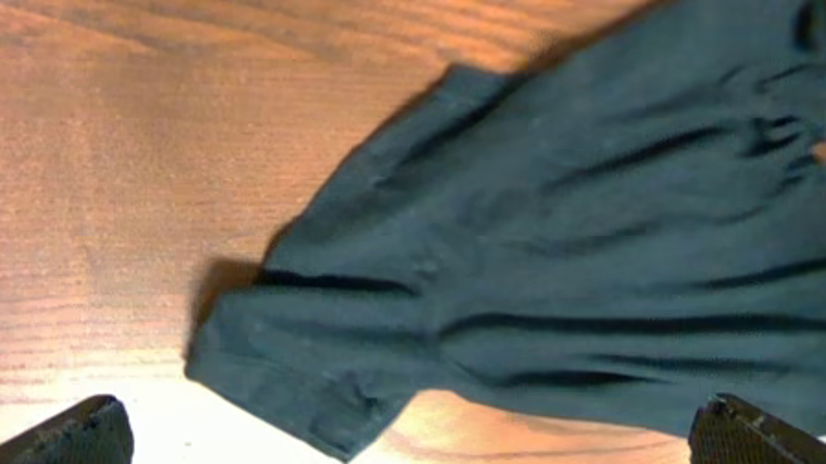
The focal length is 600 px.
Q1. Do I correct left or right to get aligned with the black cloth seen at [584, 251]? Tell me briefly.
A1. Right!

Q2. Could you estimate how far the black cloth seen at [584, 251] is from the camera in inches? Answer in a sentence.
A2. It's 16 inches away.

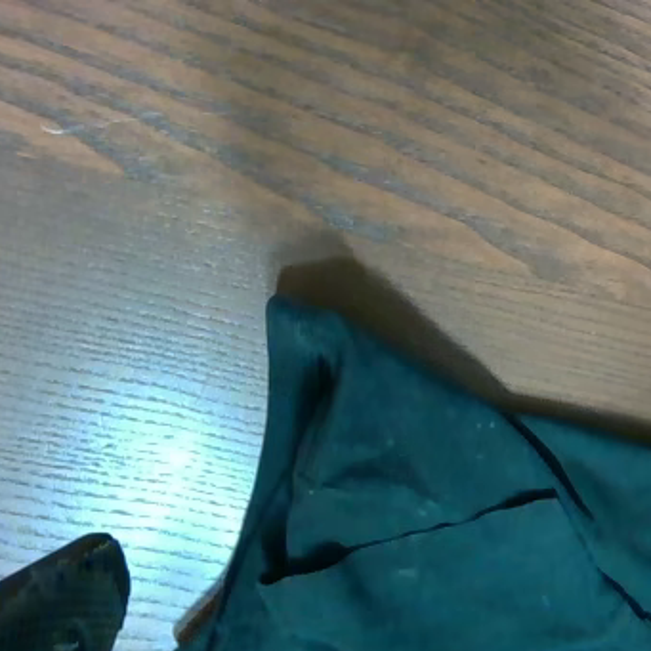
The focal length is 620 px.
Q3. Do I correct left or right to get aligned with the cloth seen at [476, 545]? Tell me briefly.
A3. Right!

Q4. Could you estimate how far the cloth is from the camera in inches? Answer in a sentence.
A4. It's 10 inches away.

